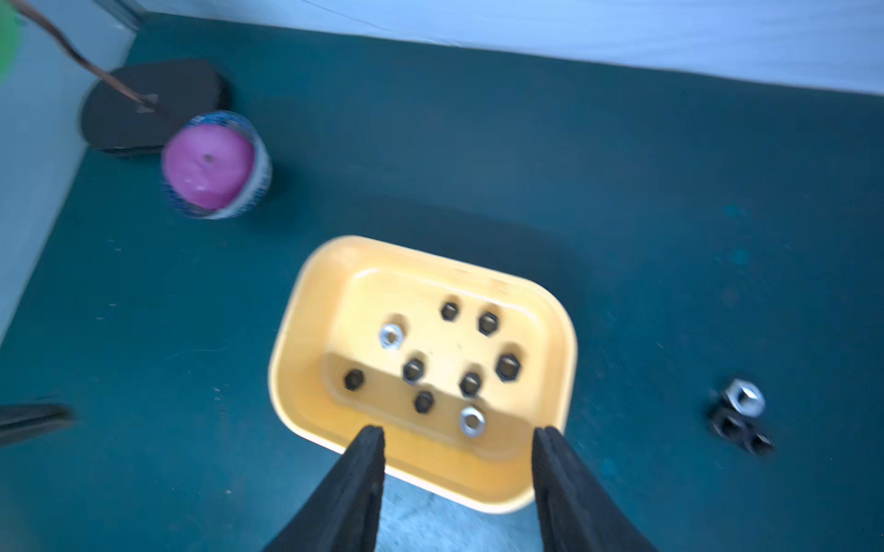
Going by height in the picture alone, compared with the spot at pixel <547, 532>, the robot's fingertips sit higher.
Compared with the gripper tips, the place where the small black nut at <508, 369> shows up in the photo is higher.
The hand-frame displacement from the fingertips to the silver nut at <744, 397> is 25.6 cm right, 12.3 cm down and 13.3 cm forward.
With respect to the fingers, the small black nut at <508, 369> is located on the right.
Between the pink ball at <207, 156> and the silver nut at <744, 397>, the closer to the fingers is the silver nut.
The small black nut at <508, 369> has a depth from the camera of 30.2 cm.
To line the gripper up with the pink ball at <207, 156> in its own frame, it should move 24.5 cm left and 4.5 cm up.
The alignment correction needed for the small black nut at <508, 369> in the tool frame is 5.8 cm right and 12.7 cm down.
